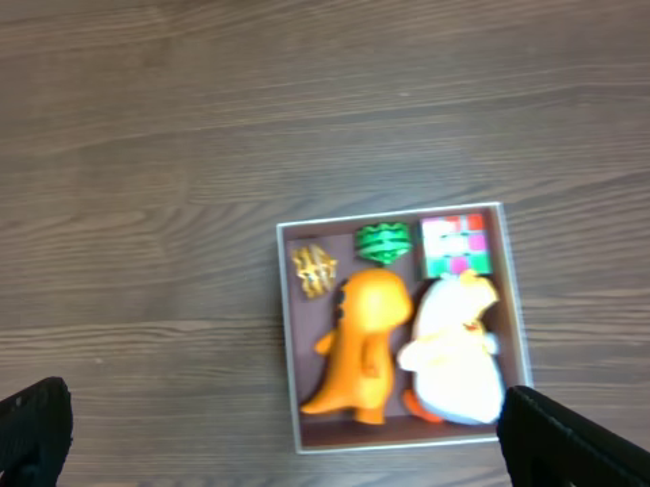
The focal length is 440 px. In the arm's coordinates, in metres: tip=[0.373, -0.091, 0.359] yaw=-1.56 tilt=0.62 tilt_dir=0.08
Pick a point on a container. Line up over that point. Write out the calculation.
Container: pixel (309, 321)
Going straight down, the gripper lands at: (303, 334)
Gap right in the image ≈ 0.006 m
Gap up in the image ≈ 0.013 m
Image right, in the arm's axes = (cos(yaw), sin(yaw)) = (cos(-1.56), sin(-1.56)) = (0.011, -1.000)
Image up, in the arm's axes = (-sin(yaw), cos(yaw)) = (1.000, 0.011)
Move = gap right × image right + gap up × image up = 0.006 × (0.011, -1.000) + 0.013 × (1.000, 0.011) = (0.013, -0.006) m
New position = tip + move = (0.373, -0.091) + (0.013, -0.006) = (0.386, -0.097) m
Distance to move = √(0.013² + (-0.006)²) = 0.014 m
Lined up already (within 0.02 m)? 0.014 < 0.02, so yes
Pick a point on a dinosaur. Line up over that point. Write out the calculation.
Dinosaur: pixel (356, 345)
Going straight down, the gripper lands at: (303, 334)
Gap right in the image ≈ 0.048 m
Gap up in the image ≈ -0.008 m
Image right, in the arm's axes = (cos(yaw), sin(yaw)) = (cos(-1.56), sin(-1.56)) = (0.011, -1.000)
Image up, in the arm's axes = (-sin(yaw), cos(yaw)) = (1.000, 0.011)
Move = gap right × image right + gap up × image up = 0.048 × (0.011, -1.000) + (-0.008) × (1.000, 0.011) = (-0.007, -0.048) m
New position = tip + move = (0.373, -0.091) + (-0.007, -0.048) = (0.366, -0.139) m
Distance to move = √((-0.007)² + (-0.048)²) = 0.049 m
Lined up already (within 0.02 m)? 0.049 ≥ 0.02, so no
